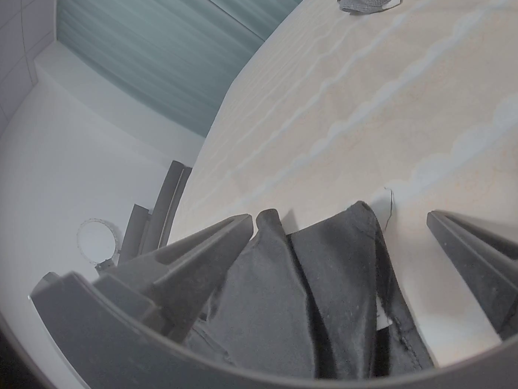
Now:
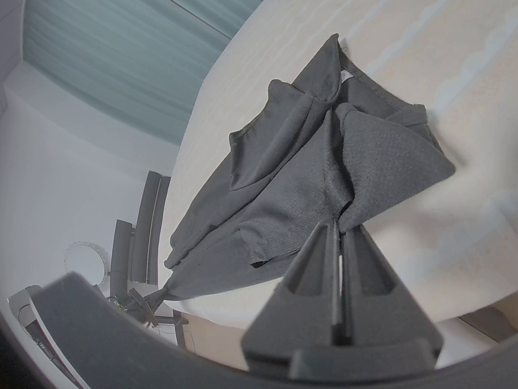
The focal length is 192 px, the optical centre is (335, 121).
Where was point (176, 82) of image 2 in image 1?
[205, 77]
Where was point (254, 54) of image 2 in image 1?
[269, 90]
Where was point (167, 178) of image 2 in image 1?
[188, 170]
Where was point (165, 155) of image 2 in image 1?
[189, 146]
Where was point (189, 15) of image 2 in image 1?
[221, 12]
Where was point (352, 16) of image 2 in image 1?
[420, 128]
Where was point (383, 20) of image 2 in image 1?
[498, 203]
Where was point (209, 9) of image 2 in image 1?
[242, 7]
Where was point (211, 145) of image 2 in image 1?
[211, 199]
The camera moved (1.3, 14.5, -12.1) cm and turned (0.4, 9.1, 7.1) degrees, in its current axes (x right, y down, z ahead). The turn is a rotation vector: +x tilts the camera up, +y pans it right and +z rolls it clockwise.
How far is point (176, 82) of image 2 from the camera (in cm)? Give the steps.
In image 1: (205, 77)
Lens distortion: too large to triangulate
Depth ~ 154.4 cm
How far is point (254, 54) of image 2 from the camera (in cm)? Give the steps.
In image 1: (269, 90)
Lens distortion: too large to triangulate
Depth ~ 49.6 cm
